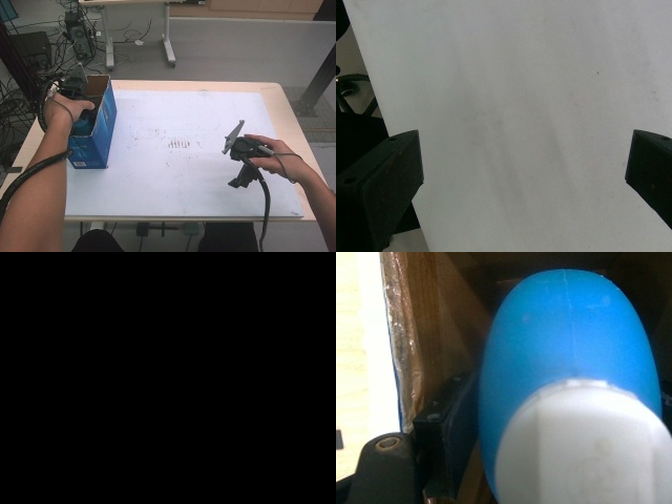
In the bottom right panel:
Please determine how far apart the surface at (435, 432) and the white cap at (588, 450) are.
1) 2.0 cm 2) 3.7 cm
2
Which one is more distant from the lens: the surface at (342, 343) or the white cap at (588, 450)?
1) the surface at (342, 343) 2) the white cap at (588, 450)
1
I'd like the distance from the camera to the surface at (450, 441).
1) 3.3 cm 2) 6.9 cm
2
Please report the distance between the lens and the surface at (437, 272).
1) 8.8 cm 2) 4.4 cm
1
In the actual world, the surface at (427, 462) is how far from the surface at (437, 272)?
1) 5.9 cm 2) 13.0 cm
1
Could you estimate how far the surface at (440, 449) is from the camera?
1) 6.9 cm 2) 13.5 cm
1
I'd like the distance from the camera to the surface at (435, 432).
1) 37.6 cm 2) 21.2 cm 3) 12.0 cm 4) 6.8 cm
4
